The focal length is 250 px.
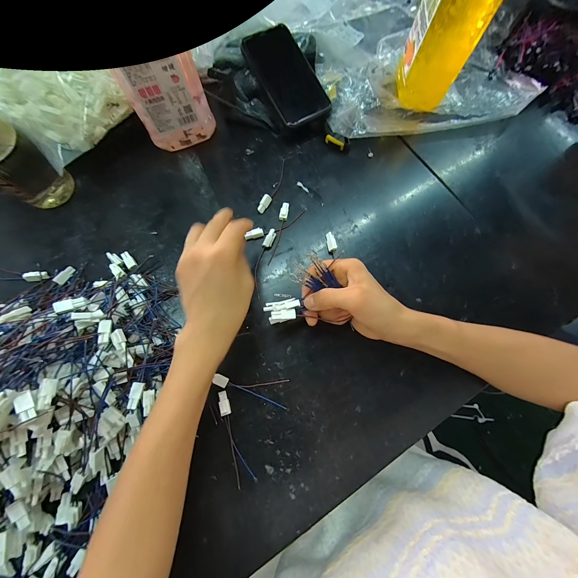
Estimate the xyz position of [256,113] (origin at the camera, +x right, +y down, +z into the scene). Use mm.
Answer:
(-49, -267, 374)

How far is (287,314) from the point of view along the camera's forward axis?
25.4cm

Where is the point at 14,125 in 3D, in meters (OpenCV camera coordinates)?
(-0.319, -0.190, 0.286)

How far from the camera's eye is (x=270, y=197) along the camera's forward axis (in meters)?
0.342

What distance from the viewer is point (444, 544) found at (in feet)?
0.584

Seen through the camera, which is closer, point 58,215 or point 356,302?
point 356,302

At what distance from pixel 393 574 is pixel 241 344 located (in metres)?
0.232

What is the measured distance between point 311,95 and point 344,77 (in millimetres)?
60

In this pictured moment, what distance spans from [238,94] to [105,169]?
0.228m

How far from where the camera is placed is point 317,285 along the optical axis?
255mm

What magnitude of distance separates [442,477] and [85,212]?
552 mm

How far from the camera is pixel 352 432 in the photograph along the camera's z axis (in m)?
0.271

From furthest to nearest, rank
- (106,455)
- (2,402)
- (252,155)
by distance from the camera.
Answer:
1. (252,155)
2. (106,455)
3. (2,402)

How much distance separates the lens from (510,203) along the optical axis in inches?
13.68

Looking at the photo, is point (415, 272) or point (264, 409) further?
point (415, 272)

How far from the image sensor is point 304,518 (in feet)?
0.833

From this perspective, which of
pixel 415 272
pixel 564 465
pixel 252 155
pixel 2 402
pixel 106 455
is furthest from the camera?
pixel 252 155

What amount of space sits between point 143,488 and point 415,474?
271mm

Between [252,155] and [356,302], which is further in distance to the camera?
[252,155]

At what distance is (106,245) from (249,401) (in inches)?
10.99

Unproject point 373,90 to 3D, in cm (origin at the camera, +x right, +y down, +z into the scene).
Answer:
(12.6, -29.5, 36.6)

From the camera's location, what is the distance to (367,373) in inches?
11.36

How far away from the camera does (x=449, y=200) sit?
35.0 cm
